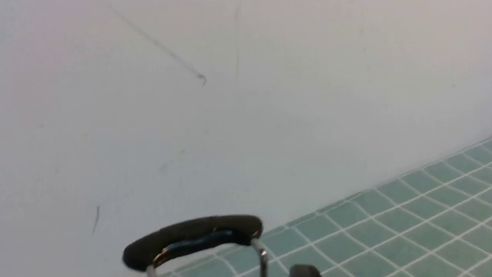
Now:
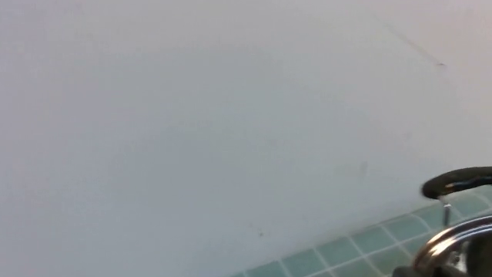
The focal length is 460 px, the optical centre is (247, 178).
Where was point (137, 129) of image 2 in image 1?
out of view
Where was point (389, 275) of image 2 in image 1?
out of view
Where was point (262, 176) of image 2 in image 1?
out of view
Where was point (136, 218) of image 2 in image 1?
out of view
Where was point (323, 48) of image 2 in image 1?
[13, 58]
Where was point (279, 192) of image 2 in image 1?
out of view
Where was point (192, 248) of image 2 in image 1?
out of view
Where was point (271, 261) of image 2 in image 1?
out of view
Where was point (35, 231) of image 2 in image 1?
out of view
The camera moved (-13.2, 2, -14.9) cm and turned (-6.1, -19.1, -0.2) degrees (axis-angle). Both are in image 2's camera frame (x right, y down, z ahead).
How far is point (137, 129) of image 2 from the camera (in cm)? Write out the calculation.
Match in image 1: out of view, so can't triangulate
Depth by eye ≈ 47.6 cm
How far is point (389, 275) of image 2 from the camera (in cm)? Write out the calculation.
Match in image 1: out of view, so can't triangulate
Depth by eye ≈ 56.4 cm
